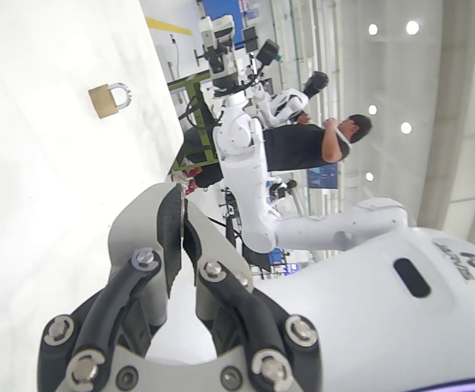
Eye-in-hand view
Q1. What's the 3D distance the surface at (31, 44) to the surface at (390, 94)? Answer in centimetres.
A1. 613.4 cm

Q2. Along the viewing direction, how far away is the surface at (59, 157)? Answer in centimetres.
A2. 26.2 cm

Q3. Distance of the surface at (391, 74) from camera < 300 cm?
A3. No

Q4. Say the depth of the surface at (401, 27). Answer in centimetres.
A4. 459.1 cm

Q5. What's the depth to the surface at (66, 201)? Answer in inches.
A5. 10.3 in

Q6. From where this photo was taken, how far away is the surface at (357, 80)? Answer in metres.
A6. 5.547 m

